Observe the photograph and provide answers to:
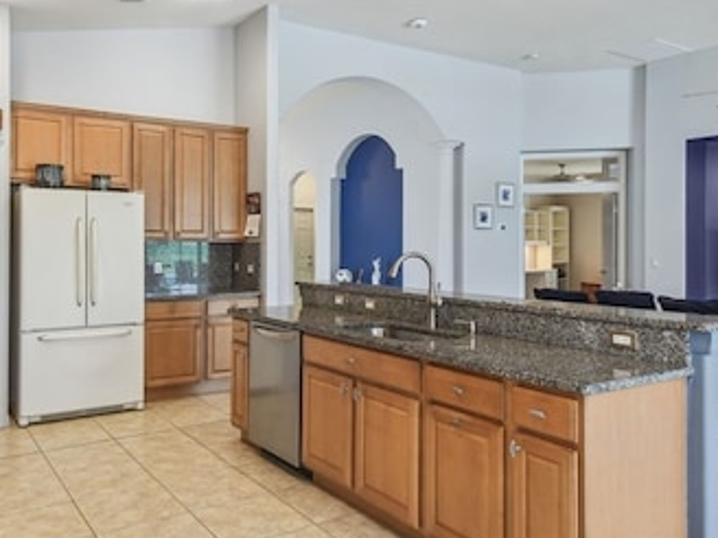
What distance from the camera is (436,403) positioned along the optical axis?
2.78 m

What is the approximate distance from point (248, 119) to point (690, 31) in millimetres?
4475

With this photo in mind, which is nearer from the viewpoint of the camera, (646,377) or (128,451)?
(646,377)

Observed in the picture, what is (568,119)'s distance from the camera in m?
8.19

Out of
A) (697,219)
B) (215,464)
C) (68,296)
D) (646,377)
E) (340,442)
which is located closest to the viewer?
(646,377)

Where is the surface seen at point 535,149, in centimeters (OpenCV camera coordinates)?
(216, -149, 828)

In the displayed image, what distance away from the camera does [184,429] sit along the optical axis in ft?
15.5

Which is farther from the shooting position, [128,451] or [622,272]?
[622,272]

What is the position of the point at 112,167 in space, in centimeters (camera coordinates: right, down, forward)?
(-206, -85, 530)

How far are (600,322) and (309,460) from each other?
175 centimetres

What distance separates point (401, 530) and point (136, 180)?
12.1 feet

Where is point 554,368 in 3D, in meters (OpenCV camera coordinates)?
(0.70, 0.36, 2.45)

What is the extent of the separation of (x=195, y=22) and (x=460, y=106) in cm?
329

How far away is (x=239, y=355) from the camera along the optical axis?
435 centimetres

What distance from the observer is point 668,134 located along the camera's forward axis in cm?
772

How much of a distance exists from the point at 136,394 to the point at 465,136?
4.68 meters

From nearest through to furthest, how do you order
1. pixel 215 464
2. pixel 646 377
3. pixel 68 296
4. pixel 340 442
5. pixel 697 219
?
pixel 646 377
pixel 340 442
pixel 215 464
pixel 68 296
pixel 697 219

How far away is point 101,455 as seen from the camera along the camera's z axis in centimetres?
410

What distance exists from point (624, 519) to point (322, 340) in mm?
1681

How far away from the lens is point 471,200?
7.74 metres

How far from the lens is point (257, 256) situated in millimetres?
5911

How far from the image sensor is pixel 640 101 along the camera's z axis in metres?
8.00
